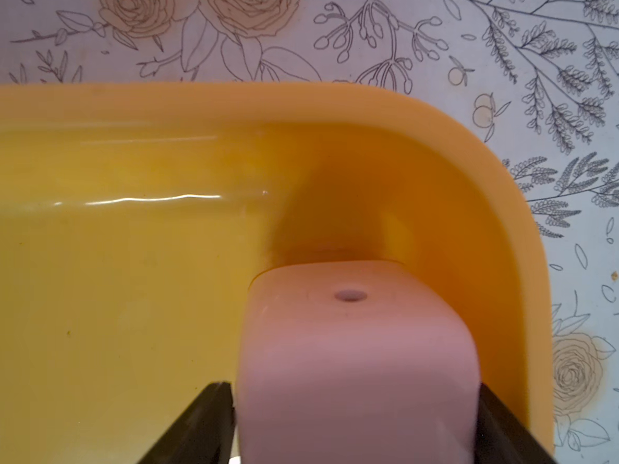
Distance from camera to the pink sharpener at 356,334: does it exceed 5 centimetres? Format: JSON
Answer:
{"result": true}
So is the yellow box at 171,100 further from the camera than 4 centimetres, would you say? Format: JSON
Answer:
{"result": true}
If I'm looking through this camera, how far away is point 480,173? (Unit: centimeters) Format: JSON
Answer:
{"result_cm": 7.5}
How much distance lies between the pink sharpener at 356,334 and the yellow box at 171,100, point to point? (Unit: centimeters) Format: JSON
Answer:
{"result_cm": 5.7}
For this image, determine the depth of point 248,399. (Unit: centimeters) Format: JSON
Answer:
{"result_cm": 7.2}
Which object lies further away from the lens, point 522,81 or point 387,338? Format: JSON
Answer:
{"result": "point 522,81"}
